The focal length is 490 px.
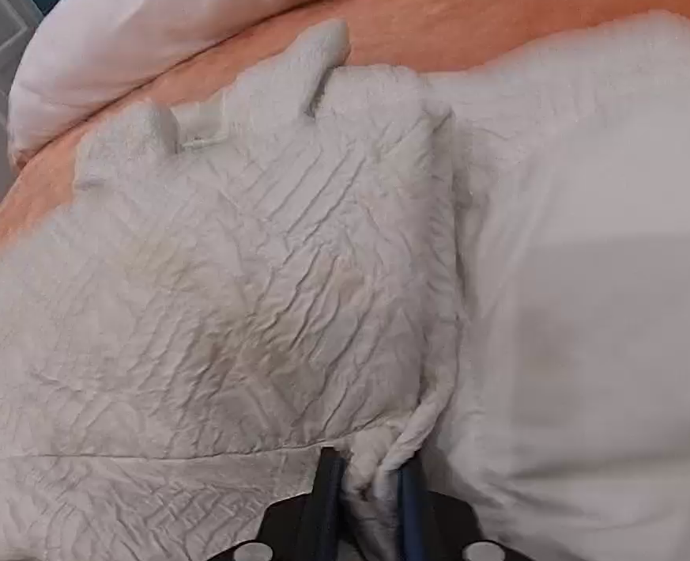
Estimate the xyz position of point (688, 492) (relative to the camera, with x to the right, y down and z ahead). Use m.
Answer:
(0.074, 0.043, 0.077)

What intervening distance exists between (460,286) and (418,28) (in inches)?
11.48

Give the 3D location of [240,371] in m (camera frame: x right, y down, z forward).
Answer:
(-0.030, 0.025, 0.134)

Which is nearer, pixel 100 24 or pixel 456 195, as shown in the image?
pixel 456 195

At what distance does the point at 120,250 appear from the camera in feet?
0.64

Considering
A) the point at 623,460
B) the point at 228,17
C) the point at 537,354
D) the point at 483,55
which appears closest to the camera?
the point at 623,460

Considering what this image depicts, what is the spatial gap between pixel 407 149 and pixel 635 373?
109 millimetres

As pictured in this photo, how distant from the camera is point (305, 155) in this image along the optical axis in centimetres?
18.9

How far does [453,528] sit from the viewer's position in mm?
81

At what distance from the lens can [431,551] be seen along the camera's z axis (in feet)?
0.24

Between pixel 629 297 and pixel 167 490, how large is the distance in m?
0.13

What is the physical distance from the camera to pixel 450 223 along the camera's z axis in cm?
14.8

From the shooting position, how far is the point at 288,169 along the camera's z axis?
187 mm

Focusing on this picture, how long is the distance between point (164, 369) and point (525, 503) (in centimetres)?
11.0

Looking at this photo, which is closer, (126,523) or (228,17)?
(126,523)

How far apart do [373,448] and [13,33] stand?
80.19 inches

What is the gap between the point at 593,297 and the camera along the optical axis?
0.356 ft

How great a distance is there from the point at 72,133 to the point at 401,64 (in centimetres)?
63.6

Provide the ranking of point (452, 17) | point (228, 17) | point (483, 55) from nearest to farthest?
point (483, 55) < point (452, 17) < point (228, 17)

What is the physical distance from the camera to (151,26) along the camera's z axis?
58.2cm

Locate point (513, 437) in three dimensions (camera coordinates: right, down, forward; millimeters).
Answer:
(40, 37, 107)

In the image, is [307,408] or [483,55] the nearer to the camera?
[307,408]

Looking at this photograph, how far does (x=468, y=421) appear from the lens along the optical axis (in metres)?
0.12
